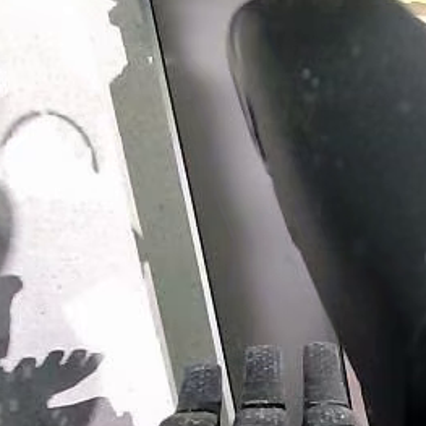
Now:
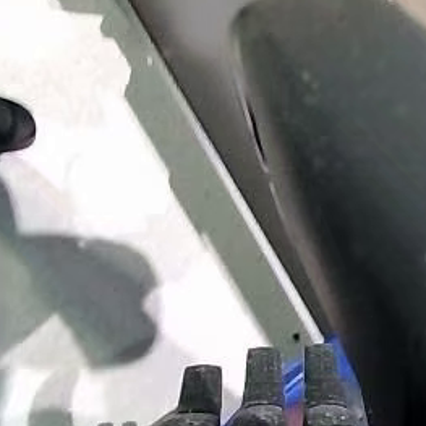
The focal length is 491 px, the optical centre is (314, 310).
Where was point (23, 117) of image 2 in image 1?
out of view
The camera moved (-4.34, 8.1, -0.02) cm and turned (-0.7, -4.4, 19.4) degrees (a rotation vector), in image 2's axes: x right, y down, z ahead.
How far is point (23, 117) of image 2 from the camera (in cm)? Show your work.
Match in image 1: out of view, so can't triangulate
Depth ≈ 54.8 cm
